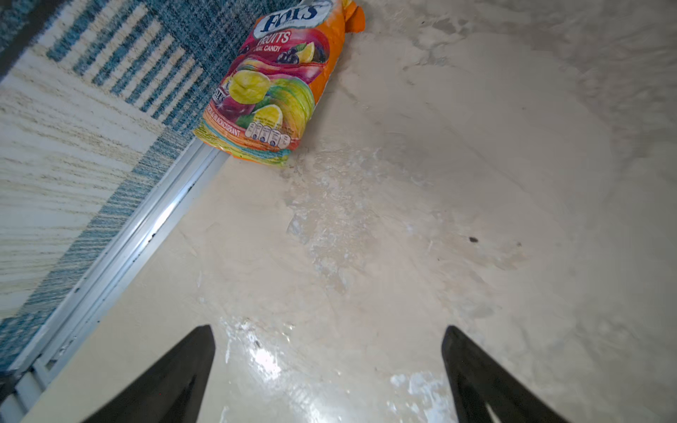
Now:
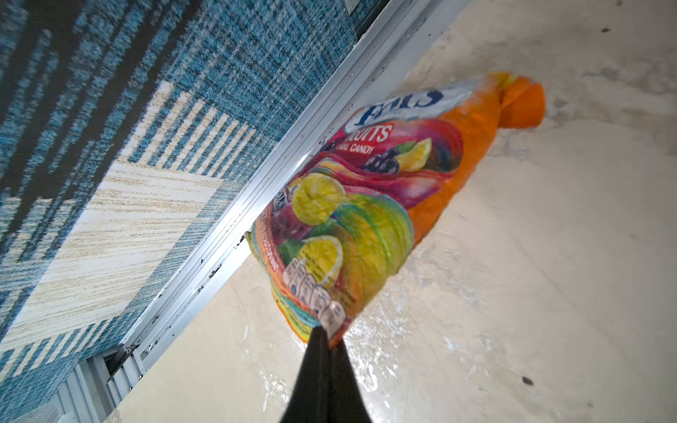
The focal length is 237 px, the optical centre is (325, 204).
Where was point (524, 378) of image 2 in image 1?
[470, 238]
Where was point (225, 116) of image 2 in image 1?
[170, 38]
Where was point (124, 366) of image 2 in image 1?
[18, 390]
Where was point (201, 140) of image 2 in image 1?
[142, 59]
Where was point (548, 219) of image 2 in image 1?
[467, 106]
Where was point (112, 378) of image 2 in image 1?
out of view
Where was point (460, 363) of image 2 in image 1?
[420, 241]
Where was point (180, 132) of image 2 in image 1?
[117, 39]
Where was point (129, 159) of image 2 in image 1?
[49, 53]
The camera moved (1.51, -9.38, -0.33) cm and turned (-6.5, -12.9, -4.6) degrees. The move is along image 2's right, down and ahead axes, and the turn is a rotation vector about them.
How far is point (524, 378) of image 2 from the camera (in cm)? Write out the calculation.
Match in image 1: (470, 238)
Lens distortion: small, but non-square pixels can throw off triangulation
Estimated depth ≈ 15.9 cm
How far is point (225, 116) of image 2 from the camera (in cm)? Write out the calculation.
Match in image 1: (170, 38)
Lens distortion: small, but non-square pixels can throw off triangulation
Estimated depth ≈ 21.7 cm
